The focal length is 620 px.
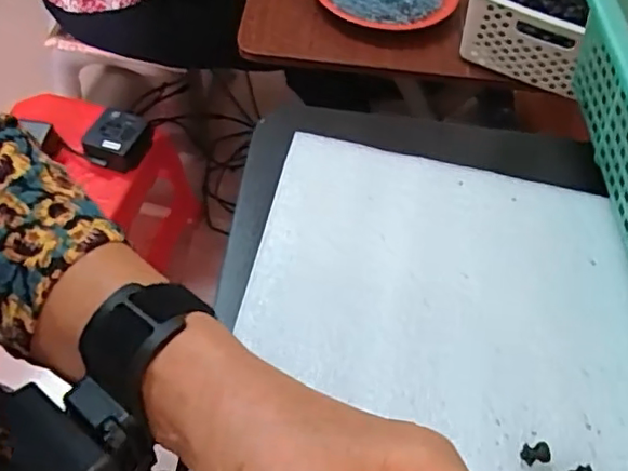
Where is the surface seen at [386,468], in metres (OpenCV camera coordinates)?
(0.024, 0.072, 0.208)

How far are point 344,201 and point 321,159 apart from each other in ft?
0.112

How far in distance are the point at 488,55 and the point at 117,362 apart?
2.047ft

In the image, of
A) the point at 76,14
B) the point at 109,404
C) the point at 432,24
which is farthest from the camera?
the point at 76,14

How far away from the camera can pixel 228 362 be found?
247 millimetres

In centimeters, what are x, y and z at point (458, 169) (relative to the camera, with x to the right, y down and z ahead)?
(9.0, -4.2, 37.9)

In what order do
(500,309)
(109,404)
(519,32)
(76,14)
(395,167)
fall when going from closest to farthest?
(109,404) < (500,309) < (395,167) < (519,32) < (76,14)

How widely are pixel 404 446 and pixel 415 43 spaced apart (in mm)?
640

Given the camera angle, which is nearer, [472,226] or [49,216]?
[49,216]

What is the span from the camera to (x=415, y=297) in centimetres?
33.5

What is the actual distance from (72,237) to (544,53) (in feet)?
1.921

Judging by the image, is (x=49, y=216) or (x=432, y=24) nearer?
(x=49, y=216)

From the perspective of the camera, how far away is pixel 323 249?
34.8 cm

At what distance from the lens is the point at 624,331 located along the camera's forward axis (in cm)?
32.8

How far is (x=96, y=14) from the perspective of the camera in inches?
37.63

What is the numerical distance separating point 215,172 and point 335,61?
22.37 inches

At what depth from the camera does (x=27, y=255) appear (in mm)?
294

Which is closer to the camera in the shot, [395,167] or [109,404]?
[109,404]

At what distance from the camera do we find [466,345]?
1.056 ft

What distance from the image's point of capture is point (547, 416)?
30.5 cm

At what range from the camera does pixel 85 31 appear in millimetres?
1002

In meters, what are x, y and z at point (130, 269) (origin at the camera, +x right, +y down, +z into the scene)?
(-0.081, 0.014, 0.292)

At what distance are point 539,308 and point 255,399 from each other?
0.177m
